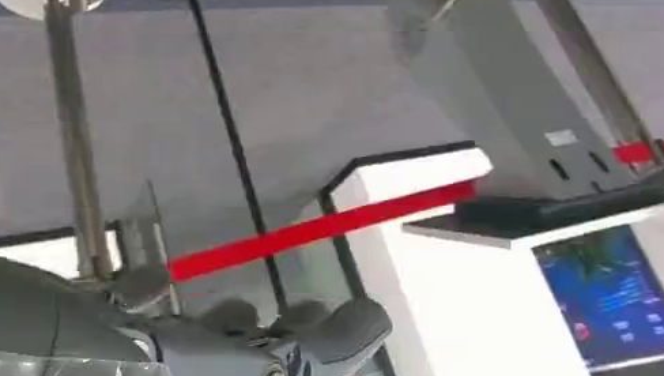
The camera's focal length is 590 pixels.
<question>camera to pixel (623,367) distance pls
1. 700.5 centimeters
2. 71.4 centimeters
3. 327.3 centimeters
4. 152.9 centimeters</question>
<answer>1</answer>
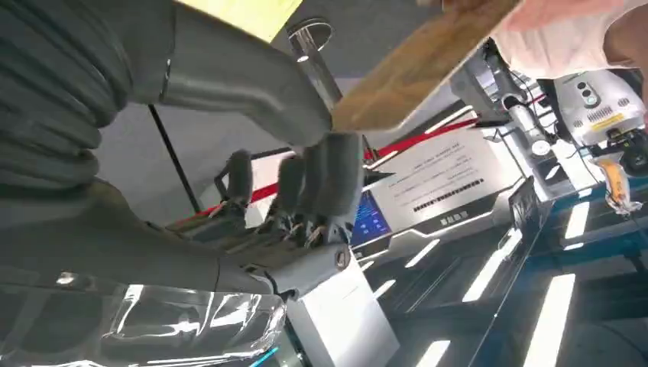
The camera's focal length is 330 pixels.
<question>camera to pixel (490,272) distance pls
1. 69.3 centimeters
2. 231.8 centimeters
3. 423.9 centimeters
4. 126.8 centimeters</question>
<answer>3</answer>
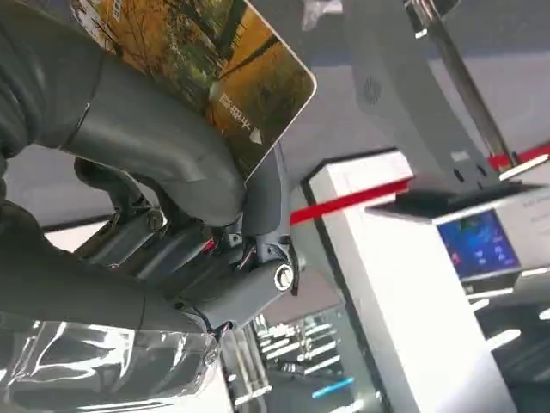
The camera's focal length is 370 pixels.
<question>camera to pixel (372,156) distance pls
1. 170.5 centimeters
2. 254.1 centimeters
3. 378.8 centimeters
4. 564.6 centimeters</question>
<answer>3</answer>
